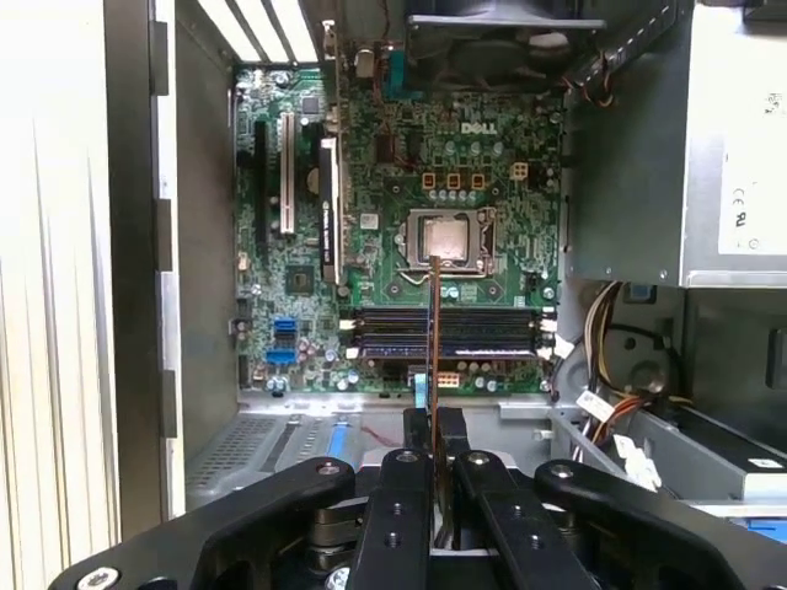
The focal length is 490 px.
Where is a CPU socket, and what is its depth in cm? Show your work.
Location: (458, 236)
Endpoints: (397, 242), (493, 242)
Span in the image = 493 − 397 = 96 px
Actual span ≈ 7.2 cm
Depth = focal length × actual span ÷ span in the image = 490 × 7.2 ÷ 96 = 36.8 cm
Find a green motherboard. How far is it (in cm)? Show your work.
Location: (451, 175)
Endpoints: (238, 230), (558, 237)
Span in the image = √((558 − 238)² + (237 − 230)²) = 320 px
Actual span ≈ 24.3 cm
Depth = focal length × actual span ÷ span in the image = 490 × 24.3 ÷ 320 = 37.2 cm
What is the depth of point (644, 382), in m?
0.393
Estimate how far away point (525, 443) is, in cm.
40.0
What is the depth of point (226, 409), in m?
0.355
